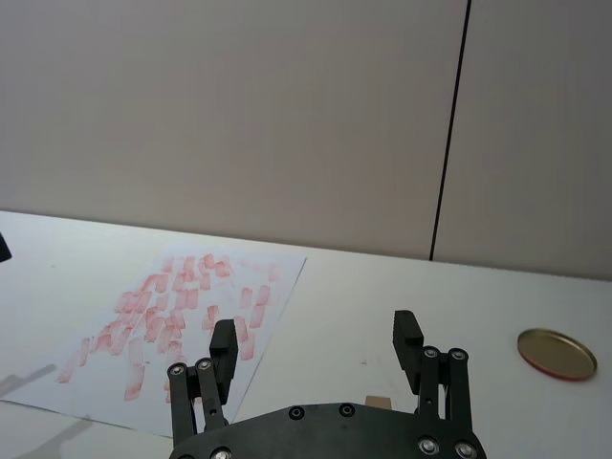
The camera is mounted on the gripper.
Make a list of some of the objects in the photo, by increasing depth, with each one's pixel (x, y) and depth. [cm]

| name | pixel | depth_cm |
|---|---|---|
| small brown block | [382, 403] | 32.2 |
| white paper sheet | [114, 370] | 35.5 |
| gold jar lid | [557, 355] | 36.9 |

